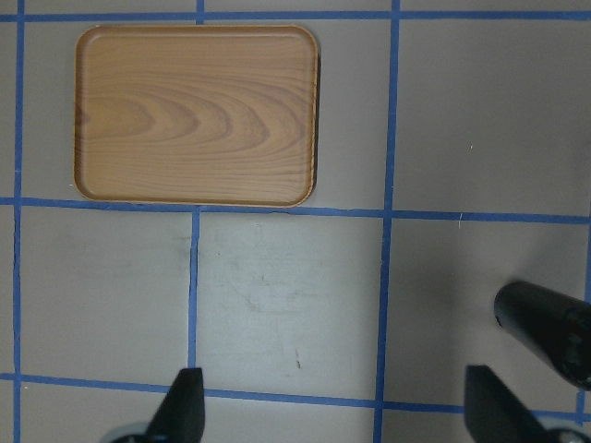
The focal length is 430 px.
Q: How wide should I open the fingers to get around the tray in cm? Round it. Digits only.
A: 22
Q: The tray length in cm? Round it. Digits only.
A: 31
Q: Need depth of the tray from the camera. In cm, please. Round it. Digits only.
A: 54
